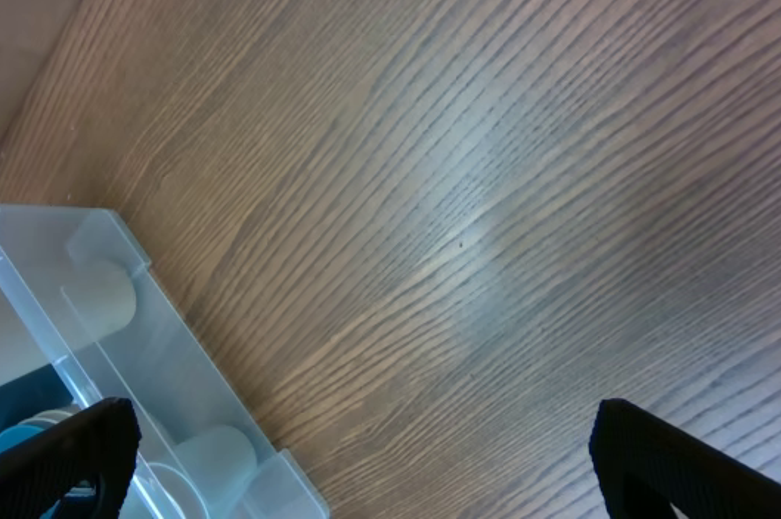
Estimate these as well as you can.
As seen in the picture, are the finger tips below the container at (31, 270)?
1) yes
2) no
1) yes
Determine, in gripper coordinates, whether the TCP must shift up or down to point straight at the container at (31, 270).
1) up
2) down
2) down
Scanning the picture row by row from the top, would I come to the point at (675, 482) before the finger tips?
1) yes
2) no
2) no
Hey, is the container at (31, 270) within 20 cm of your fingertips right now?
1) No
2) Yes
1) No
